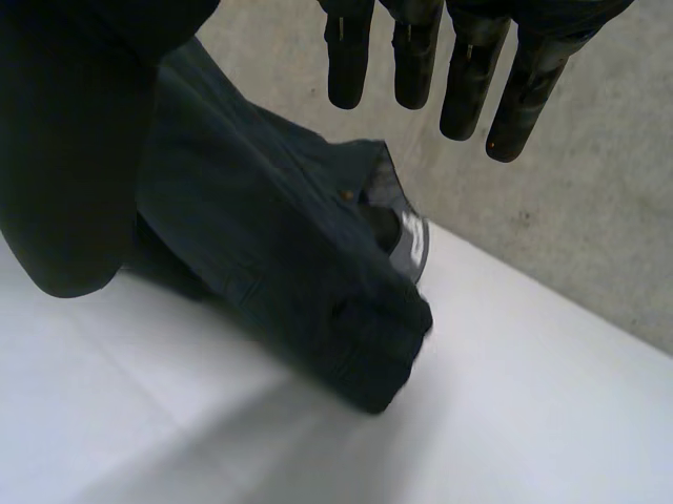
Q1. Hey, which is nearer the camera, the surface at (309,27) or the surface at (541,229)?
A1. Comparing how far the surface at (309,27) and the surface at (541,229) are from the camera, the nearer is the surface at (541,229).

Q2. Give the 3D distance separating the surface at (293,62) and the surface at (541,229).
A2. The distance from the surface at (293,62) to the surface at (541,229) is 20.0 inches.

Q3. distance camera the surface at (293,62)
A3. The camera is separated from the surface at (293,62) by 29.6 inches.

Q4. camera to the surface at (572,378) distance pls
A4. The surface at (572,378) sits 15.7 inches from the camera.

Q5. Let me know the depth of the surface at (577,229).
A5. Along the camera's viewing axis, the surface at (577,229) is 22.2 inches out.

Q6. How far off is the surface at (665,231) from whoever took this picture?
A6. Measured from the camera, the surface at (665,231) is 20.3 inches away.

Q7. Tell me the distance from the camera to the surface at (305,21).
A7. The range from the camera to the surface at (305,21) is 28.5 inches.

